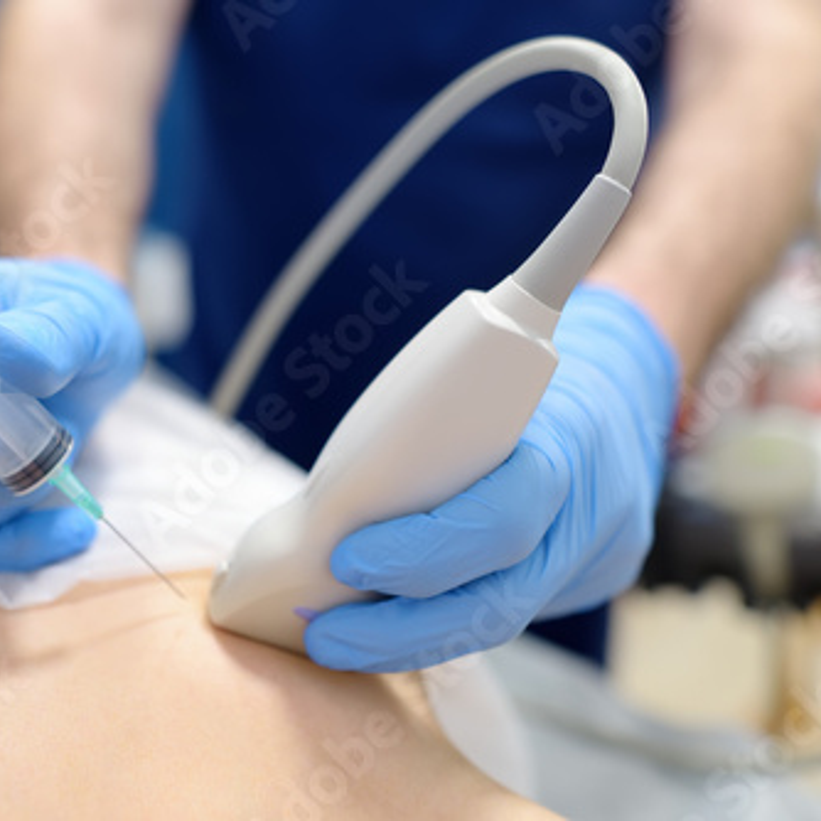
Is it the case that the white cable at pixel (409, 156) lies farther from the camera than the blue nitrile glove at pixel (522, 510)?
yes
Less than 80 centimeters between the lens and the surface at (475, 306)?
yes
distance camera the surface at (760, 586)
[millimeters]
approx. 701 millimeters
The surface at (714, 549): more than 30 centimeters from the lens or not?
yes
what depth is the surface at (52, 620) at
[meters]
approx. 0.492 meters
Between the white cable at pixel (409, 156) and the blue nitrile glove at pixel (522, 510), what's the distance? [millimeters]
approx. 161 millimeters
